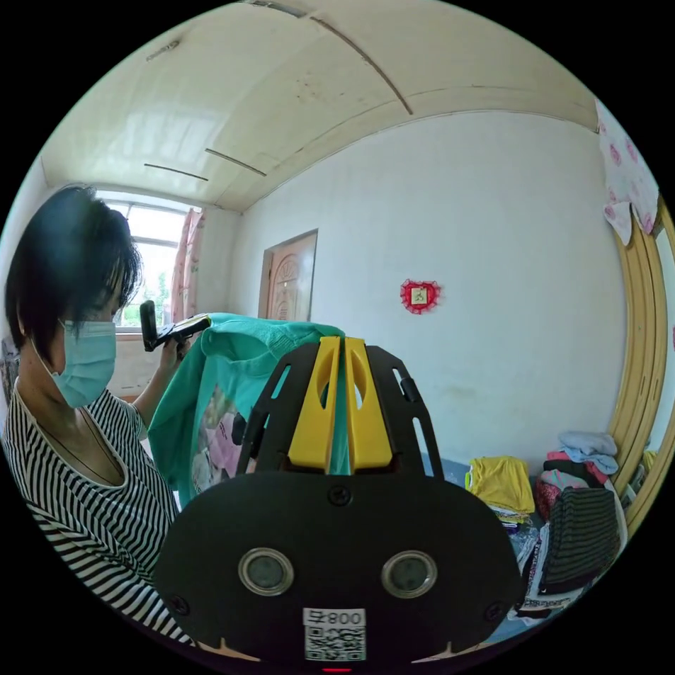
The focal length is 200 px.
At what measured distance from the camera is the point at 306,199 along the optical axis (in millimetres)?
2268

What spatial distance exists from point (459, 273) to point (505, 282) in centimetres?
35.2

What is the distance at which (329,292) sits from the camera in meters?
2.086

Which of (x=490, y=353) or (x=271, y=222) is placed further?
(x=271, y=222)

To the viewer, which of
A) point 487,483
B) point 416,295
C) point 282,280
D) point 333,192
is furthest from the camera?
point 282,280

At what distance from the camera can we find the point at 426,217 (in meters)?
1.382

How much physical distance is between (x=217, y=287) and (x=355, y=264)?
3046mm

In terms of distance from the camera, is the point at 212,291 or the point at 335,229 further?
the point at 212,291

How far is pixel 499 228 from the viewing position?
1.032 metres

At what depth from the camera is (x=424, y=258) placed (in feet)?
4.710

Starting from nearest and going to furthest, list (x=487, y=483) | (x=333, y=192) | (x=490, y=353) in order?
(x=487, y=483) → (x=490, y=353) → (x=333, y=192)

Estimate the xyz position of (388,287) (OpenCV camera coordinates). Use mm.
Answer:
(438, -435, 1657)

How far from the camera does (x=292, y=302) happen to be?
254.7 centimetres

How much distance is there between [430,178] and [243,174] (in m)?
2.893

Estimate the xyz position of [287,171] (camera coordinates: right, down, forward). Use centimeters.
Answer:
(-77.0, -256.1, 240.3)

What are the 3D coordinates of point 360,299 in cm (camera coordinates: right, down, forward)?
(21.1, -36.0, 184.5)

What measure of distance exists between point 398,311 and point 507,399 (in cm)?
110.9

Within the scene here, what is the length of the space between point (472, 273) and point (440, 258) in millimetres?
281

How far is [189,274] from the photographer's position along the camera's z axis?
2.990 meters

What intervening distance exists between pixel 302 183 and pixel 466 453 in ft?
11.868

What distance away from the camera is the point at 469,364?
126.2cm

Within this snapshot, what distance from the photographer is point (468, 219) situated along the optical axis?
1.175 meters

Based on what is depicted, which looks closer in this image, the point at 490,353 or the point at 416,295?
the point at 490,353
